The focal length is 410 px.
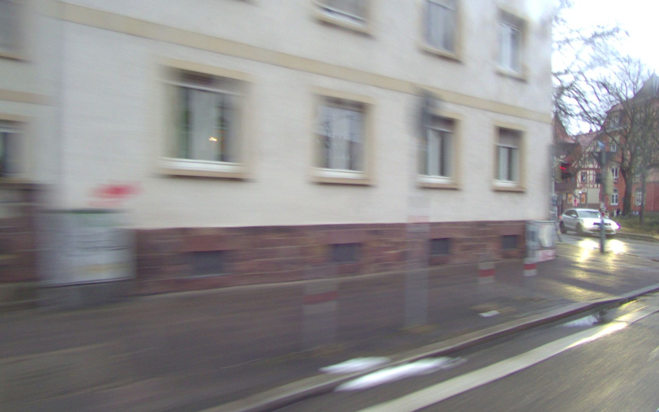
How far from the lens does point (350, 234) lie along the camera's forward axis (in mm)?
8136

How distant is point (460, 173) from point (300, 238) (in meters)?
4.59

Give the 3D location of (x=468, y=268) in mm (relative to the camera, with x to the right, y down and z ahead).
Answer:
(3229, 1381, 9241)

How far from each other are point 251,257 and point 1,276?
334 centimetres

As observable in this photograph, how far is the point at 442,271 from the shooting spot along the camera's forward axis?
8734 millimetres

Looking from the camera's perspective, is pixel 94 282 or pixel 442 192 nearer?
pixel 94 282

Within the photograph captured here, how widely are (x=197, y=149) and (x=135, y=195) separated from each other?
1326 millimetres

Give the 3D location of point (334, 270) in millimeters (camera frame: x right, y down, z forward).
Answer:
(108, 1212, 7931)

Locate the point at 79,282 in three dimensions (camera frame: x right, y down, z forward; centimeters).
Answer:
(-334, 98, 557)

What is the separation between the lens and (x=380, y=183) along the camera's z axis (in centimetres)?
860

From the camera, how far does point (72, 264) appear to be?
552 centimetres

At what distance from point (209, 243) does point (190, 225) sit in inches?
16.4

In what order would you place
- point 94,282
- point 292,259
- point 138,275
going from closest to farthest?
point 94,282
point 138,275
point 292,259

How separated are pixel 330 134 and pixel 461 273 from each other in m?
3.96

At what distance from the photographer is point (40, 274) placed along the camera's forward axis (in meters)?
5.64

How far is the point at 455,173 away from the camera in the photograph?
390 inches

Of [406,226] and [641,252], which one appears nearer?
[406,226]

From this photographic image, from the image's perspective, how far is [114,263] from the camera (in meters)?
5.75

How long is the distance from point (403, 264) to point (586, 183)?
8024cm

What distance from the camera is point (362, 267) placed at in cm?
831

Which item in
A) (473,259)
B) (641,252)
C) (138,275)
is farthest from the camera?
(641,252)

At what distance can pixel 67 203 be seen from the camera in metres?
5.83

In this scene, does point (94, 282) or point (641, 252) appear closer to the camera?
point (94, 282)
